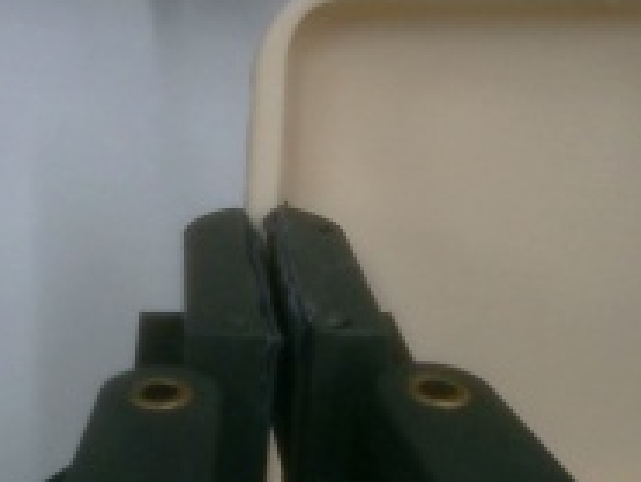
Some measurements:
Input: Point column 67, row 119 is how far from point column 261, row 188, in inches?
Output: 5.9in
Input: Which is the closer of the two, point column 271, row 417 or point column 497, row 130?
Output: point column 271, row 417
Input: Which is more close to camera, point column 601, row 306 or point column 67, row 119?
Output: point column 601, row 306
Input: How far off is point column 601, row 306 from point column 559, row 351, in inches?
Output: 0.3in
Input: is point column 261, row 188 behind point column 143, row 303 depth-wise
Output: no
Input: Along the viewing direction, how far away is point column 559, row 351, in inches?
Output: 4.5in
